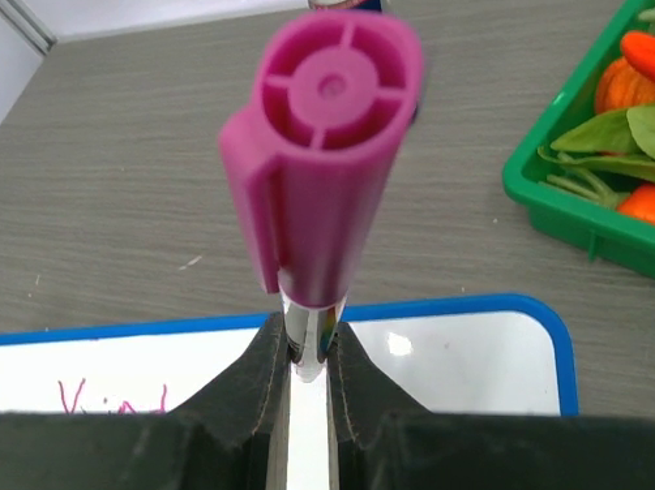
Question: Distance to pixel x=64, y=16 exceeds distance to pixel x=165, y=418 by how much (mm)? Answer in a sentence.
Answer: I'd say 727 mm.

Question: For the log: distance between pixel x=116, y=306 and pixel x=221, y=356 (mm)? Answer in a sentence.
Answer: I get 267 mm.

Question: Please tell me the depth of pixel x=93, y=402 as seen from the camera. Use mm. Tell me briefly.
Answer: 252 mm or so.

